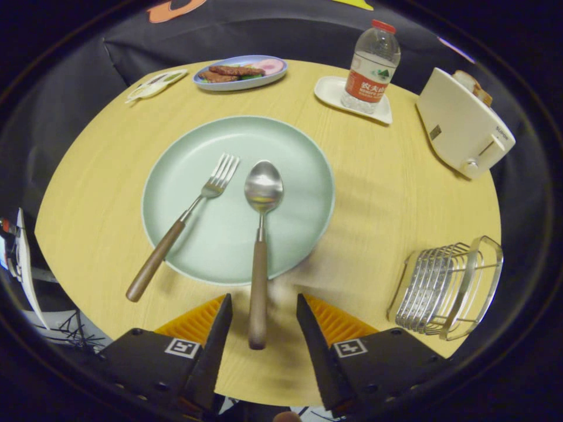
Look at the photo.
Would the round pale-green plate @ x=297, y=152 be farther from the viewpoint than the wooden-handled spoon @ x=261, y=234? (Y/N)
Y.
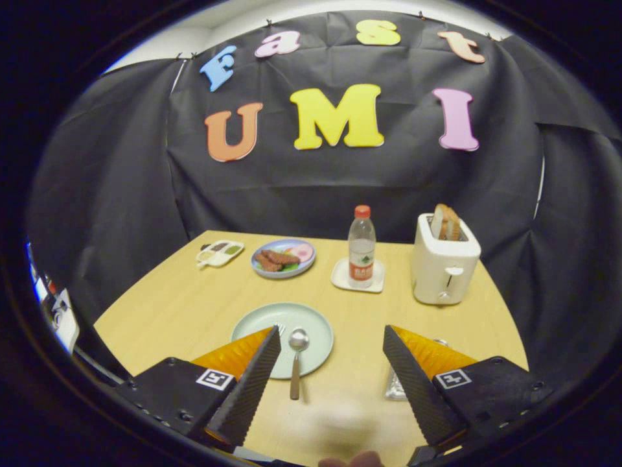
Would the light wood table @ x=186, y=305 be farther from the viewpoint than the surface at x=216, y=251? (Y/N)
N.
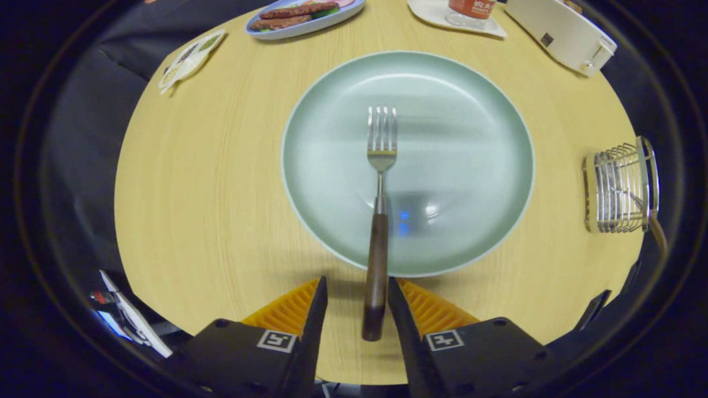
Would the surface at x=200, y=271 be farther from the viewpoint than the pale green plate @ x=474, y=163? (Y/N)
Y.
